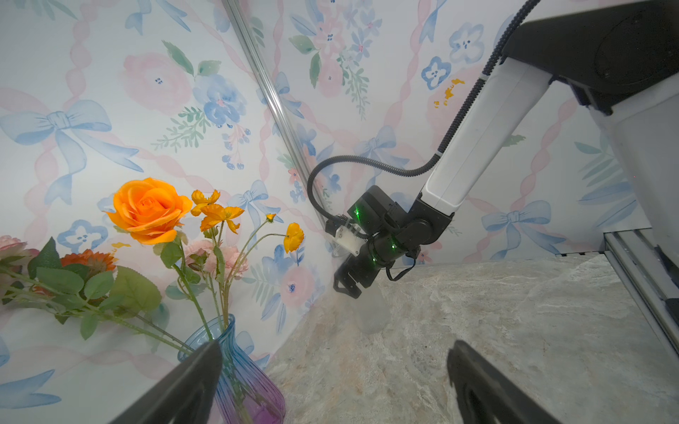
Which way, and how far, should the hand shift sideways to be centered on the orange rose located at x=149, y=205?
left: 195 millimeters

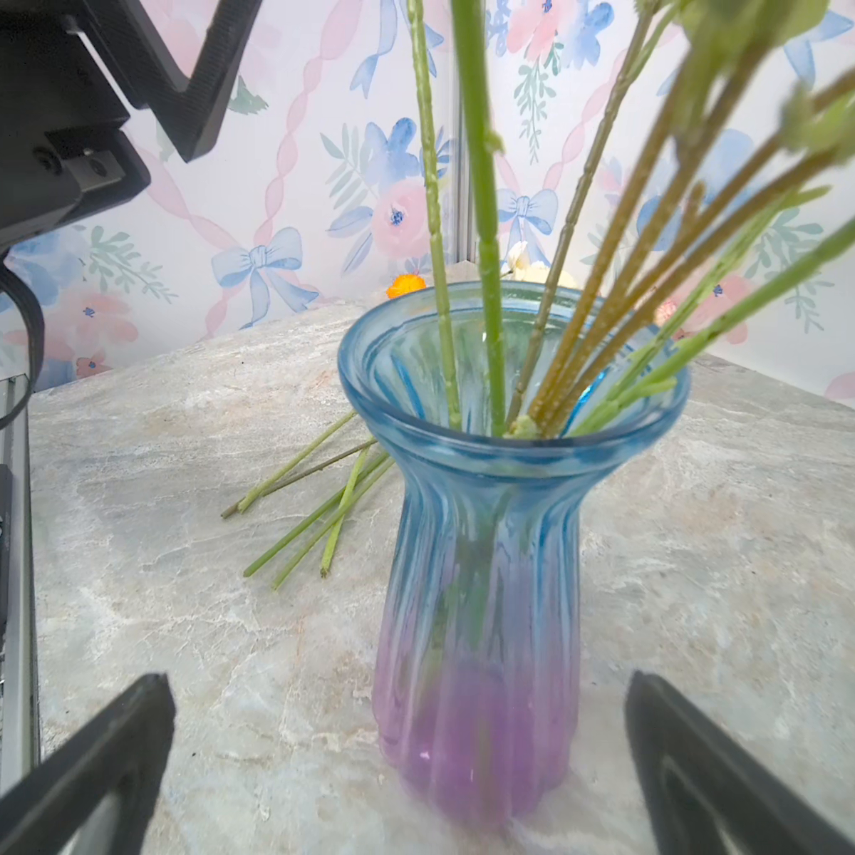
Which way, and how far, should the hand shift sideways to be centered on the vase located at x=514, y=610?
right: 42 millimeters

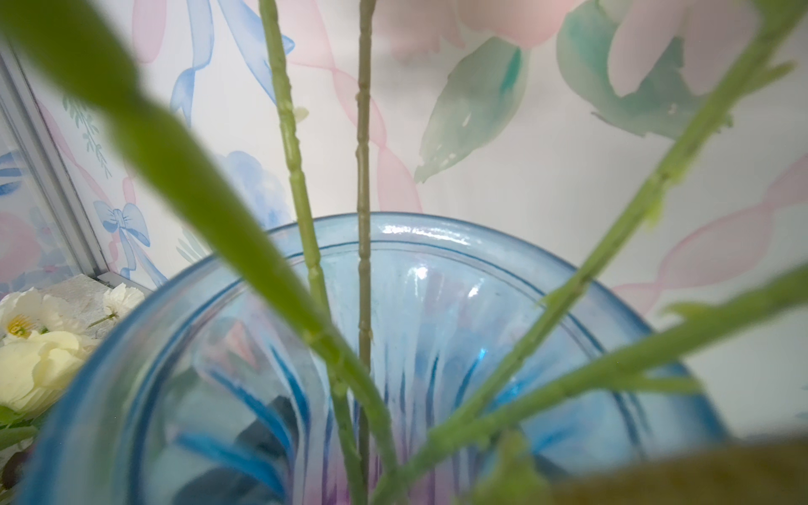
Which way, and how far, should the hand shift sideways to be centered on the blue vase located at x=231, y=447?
left: 46 millimeters

